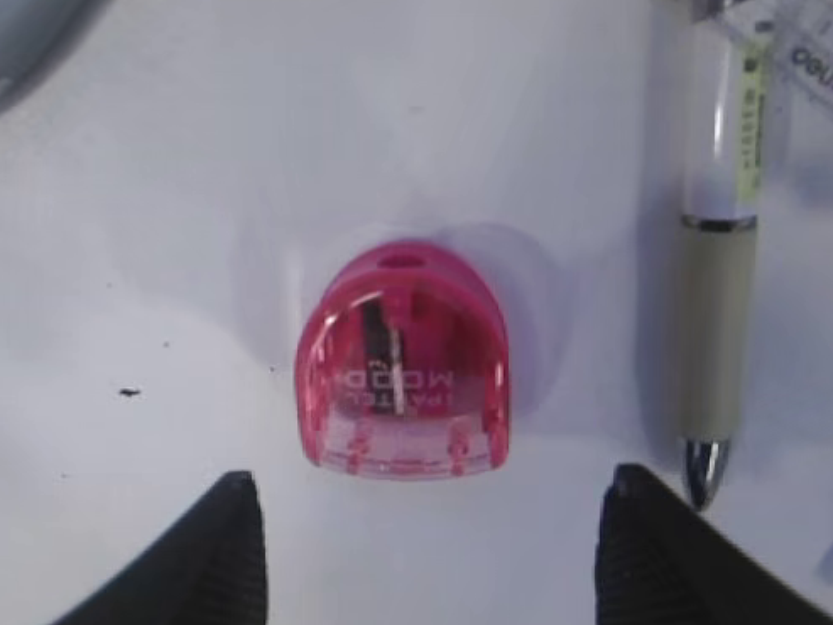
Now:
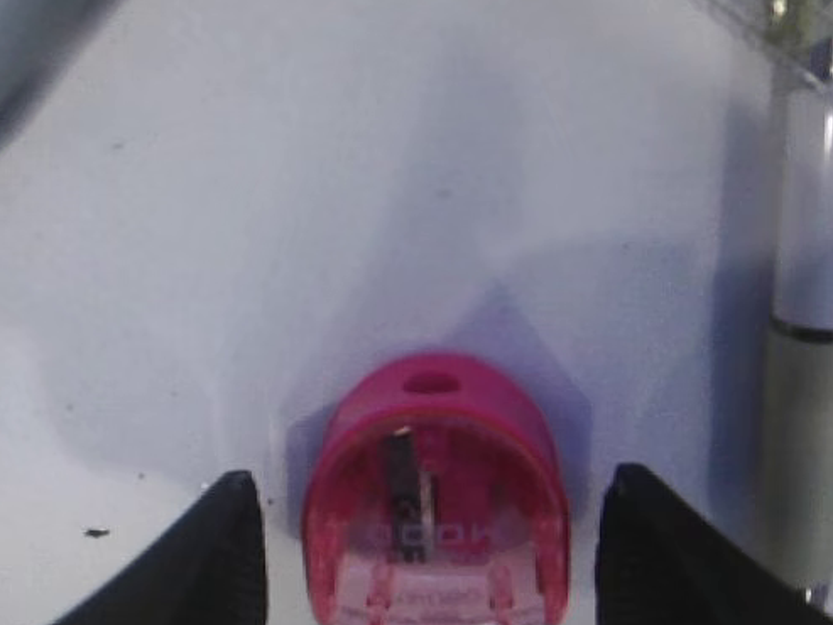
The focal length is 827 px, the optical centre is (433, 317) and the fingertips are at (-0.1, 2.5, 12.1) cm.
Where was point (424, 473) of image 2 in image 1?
[393, 332]
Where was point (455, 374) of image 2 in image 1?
[422, 256]
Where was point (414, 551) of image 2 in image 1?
[383, 393]
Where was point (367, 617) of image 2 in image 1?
[347, 457]
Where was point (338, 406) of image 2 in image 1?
[328, 282]
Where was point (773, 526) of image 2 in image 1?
[687, 386]
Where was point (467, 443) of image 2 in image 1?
[428, 307]
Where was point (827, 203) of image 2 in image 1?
[722, 116]
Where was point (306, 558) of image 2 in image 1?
[299, 407]
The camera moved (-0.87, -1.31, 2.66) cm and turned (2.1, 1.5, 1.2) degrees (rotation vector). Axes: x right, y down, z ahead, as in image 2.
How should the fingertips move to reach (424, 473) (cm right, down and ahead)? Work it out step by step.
Match in image 1: (393, 332)
Lens distortion: small
Corrected for the turn = (393, 332) rotated by (-2.1, -1.5, -1.2) degrees = (372, 363)
Disparity in y = 363 - 473 = -110 px
Pixels from centre = 363 - 317 = 46 px
Depth = (focal length · move down - pixels from centre · move ahead) / disparity = (827 · (-1.31) - 46 · 2.66) / (-110) = (-1083.37 - 122.36) / (-110) = -1205.73 / (-110) = 11.0 cm
Right of the camera = (x - centre x) · depth / focal length = (424 - 433) · 11.0 / 827 = -0.1 cm
Down from the camera = (y - centre y) · depth / focal length = (473 - 317) · 11.0 / 827 = 2.1 cm
Offset = (right, down, depth) - fingertips = (-0.1, 2.1, 11.0) - (-0.1, 2.5, 12.1) = (0.0, -0.4, -1.1) cm
Between the fingers? yes
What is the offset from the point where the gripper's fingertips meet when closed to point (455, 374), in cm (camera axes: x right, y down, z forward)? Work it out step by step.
Match in image 1: (422, 256)
Lens distortion: small
Corrected for the turn = (422, 256) rotated by (-2.1, -1.5, -1.2) degrees = (399, 287)
Disparity in y = 287 - 374 = -87 px
Pixels from centre = 287 - 317 = -30 px
Depth = (focal length · move down - pixels from centre · move ahead) / disparity = (827 · (-1.31) - (-30) · 2.66) / (-87) = (-1083.37 - (-79.8)) / (-87) = -1003.57 / (-87) = 11.5 cm
Right of the camera = (x - centre x) · depth / focal length = (455 - 433) · 11.5 / 827 = 0.3 cm
Down from the camera = (y - centre y) · depth / focal length = (374 - 317) · 11.5 / 827 = 0.8 cm
Offset = (right, down, depth) - fingertips = (0.3, 0.8, 11.5) - (-0.1, 2.5, 12.1) = (0.4, -1.7, -0.6) cm
Between the fingers? no
